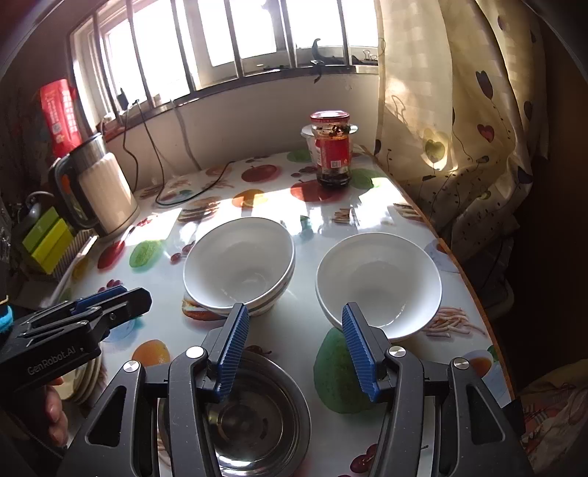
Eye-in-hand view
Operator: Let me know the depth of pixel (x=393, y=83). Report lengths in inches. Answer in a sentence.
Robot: The distance from the camera to pixel (x=393, y=83) comes out to 14.3 inches.
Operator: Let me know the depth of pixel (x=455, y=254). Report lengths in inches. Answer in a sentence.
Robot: The distance from the camera to pixel (x=455, y=254) comes out to 16.5 inches.
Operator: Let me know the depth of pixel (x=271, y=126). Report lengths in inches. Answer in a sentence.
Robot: The distance from the camera to pixel (x=271, y=126) comes out to 21.2 inches.
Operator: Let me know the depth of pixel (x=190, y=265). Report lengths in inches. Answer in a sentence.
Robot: The distance from the camera to pixel (x=190, y=265) comes out to 8.3 inches.
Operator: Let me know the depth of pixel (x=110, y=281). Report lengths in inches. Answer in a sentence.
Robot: The distance from the camera to pixel (x=110, y=281) comes out to 11.9 inches.
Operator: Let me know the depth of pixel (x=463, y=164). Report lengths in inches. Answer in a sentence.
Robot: The distance from the camera to pixel (x=463, y=164) comes out to 14.2 inches.
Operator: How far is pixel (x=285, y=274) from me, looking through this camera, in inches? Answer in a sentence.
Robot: The photo places pixel (x=285, y=274) at a depth of 7.1 inches.
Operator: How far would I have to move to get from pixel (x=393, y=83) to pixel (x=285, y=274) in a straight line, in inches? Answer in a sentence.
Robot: The distance from pixel (x=393, y=83) to pixel (x=285, y=274) is 19.1 inches.
